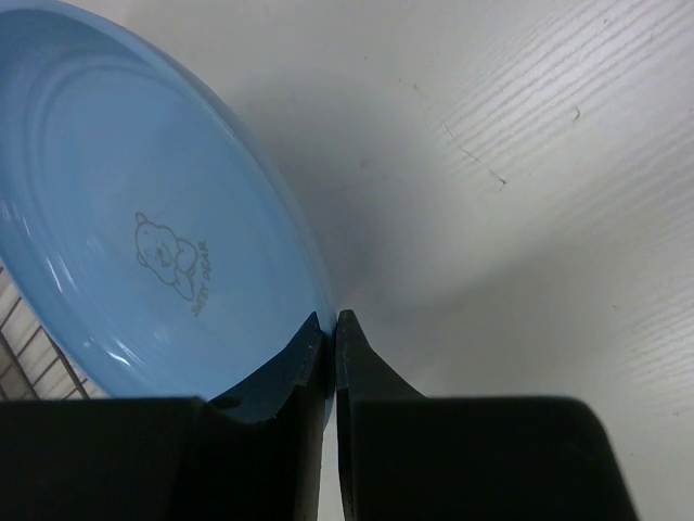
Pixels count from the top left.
1. distance camera the blue plate near (131, 217)
(in inches) Tell me briefly.
It's 7.9 inches away.
2. I'm wondering how far the point at (633, 113) is from the blue plate near (131, 217). (in inches) Tell me briefly.
approx 8.5 inches
3. Compare the point at (156, 264) with the point at (633, 113): which one is closer to the camera? Tell me briefly.
The point at (633, 113), by the look of it.
4. Where along the depth axis is the point at (354, 232), counting from the camera? (in inches) Tell me briefly.
About 8.7 inches.
5. From the camera's point of view, which is nearer: the point at (278, 289) or the point at (321, 391)? Tell me briefly.
The point at (321, 391) is the nearer one.
6. Can you tell if the point at (207, 244) is more than 10 inches away from the camera?
No
7. The point at (207, 244) is how far from the point at (156, 264)? (in inches) Tell me briefly.
roughly 1.5 inches
8. How far does the point at (582, 334) lie from the point of view of this shot? (in inches) Tell me briefly.
Close to 7.1 inches.
